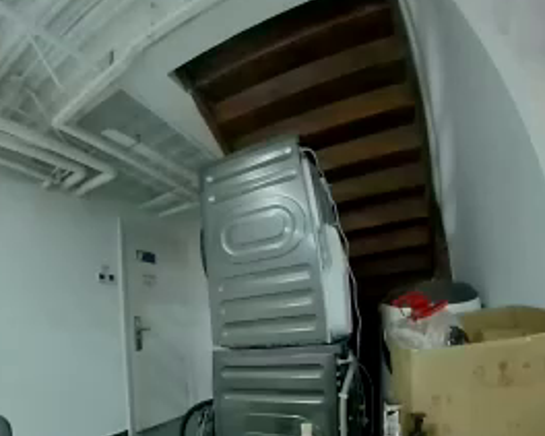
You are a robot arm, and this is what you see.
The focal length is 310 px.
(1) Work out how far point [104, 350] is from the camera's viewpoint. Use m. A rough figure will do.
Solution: 2.2 meters from the camera.
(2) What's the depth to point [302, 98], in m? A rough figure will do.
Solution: That's 2.0 meters.
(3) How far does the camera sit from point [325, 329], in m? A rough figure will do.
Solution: Roughly 1.1 meters from the viewpoint.
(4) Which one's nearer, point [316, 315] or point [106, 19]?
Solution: Point [316, 315] is closest.
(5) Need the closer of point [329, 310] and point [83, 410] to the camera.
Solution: Point [329, 310], I think.
